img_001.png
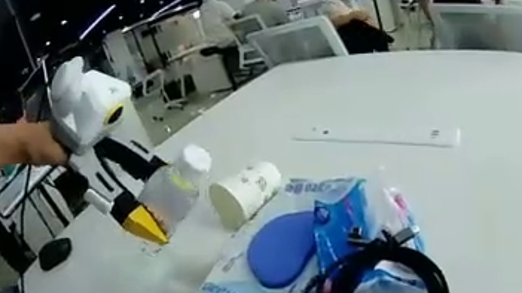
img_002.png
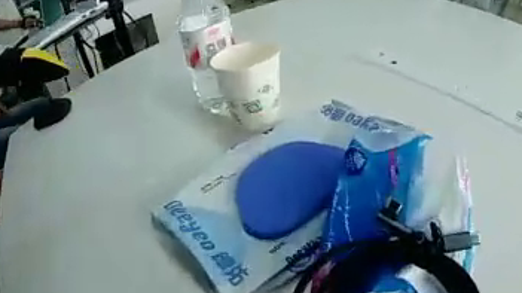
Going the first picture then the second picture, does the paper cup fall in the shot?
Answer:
no
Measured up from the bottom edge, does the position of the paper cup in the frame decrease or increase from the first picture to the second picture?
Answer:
increase
